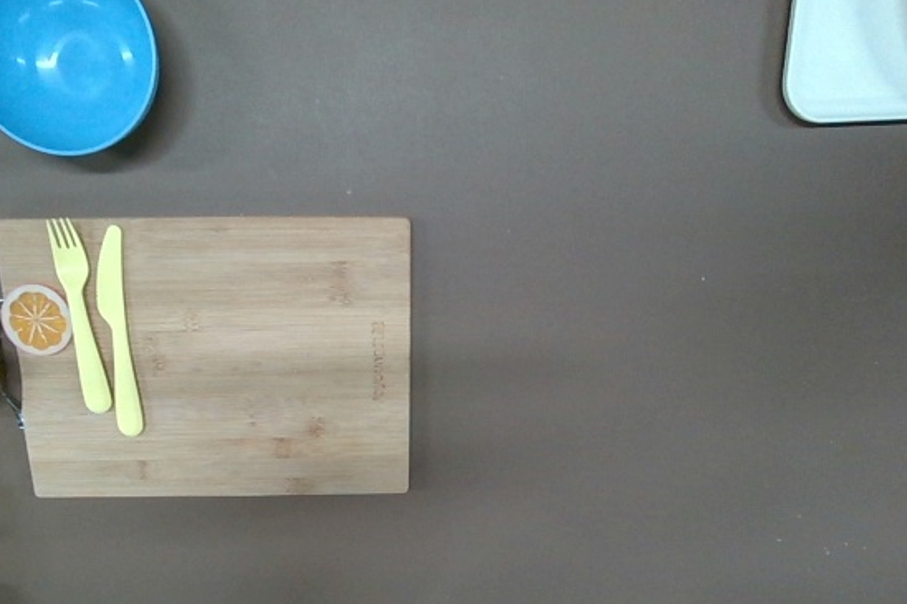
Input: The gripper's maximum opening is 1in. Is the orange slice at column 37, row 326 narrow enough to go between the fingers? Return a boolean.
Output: False
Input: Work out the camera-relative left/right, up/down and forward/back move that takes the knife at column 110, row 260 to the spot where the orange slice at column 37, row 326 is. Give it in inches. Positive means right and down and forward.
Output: (-2.5, 2.0, 0.4)
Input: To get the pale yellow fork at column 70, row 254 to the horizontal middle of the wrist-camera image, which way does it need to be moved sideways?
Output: right
